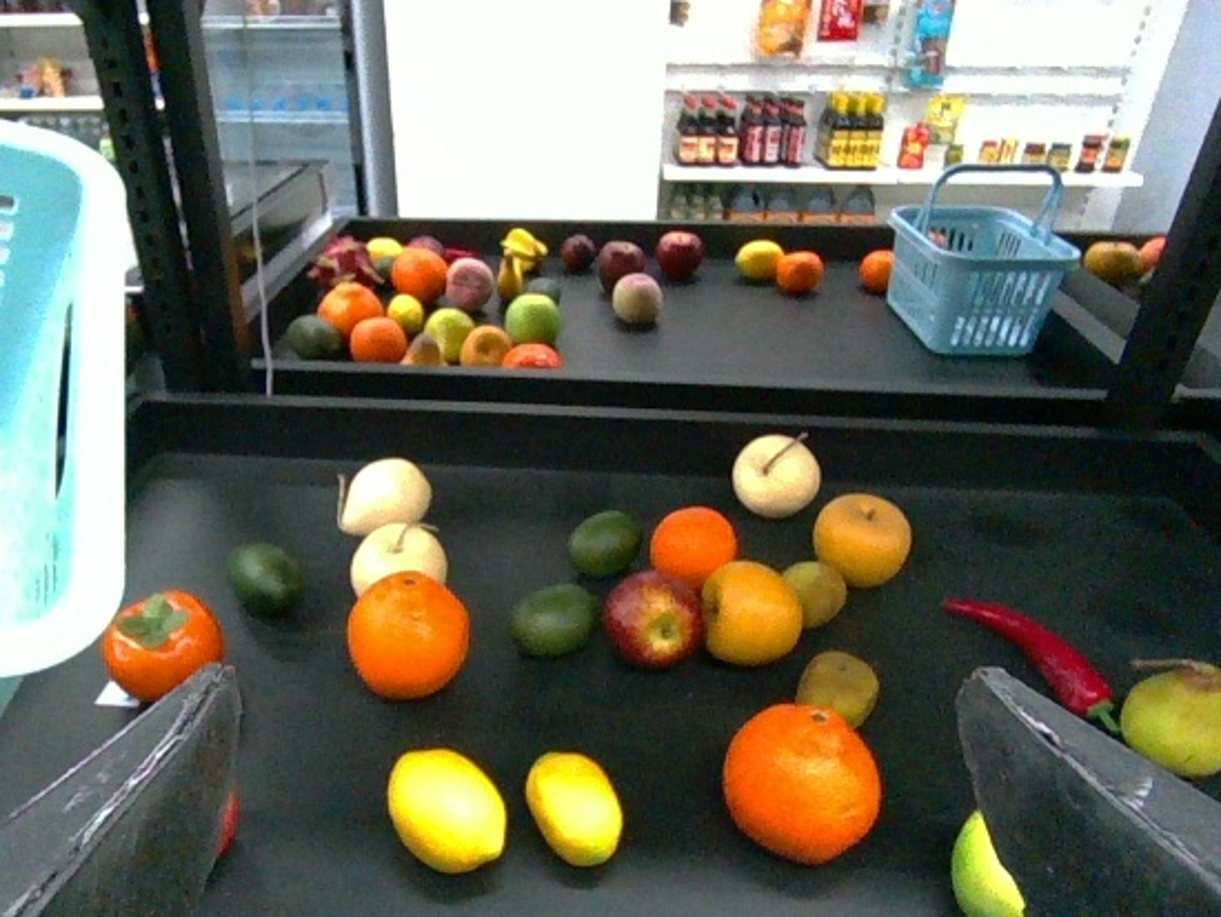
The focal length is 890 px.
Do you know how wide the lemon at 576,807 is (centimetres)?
5.8 cm
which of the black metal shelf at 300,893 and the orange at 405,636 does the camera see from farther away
The orange
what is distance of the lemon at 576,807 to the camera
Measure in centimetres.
57.6 cm
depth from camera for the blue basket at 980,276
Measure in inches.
55.9 in
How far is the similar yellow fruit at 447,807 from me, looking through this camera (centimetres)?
56.6 cm
